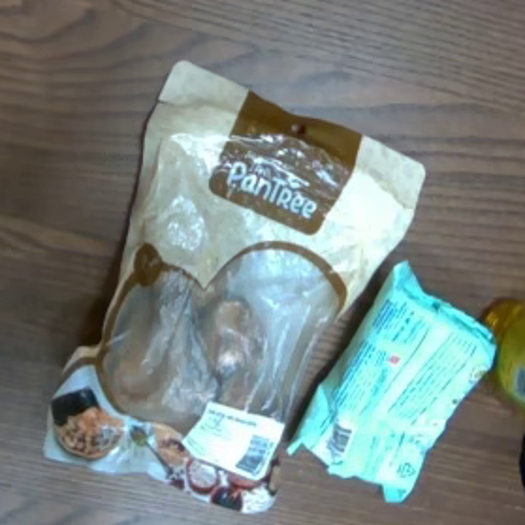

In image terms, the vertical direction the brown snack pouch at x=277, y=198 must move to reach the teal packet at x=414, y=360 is down.
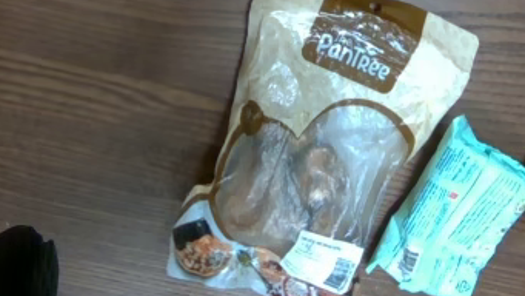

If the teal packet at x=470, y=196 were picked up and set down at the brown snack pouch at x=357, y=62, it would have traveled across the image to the left.
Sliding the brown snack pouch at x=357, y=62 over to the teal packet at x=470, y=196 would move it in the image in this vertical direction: down.
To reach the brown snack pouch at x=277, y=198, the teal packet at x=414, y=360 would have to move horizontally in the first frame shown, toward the left.
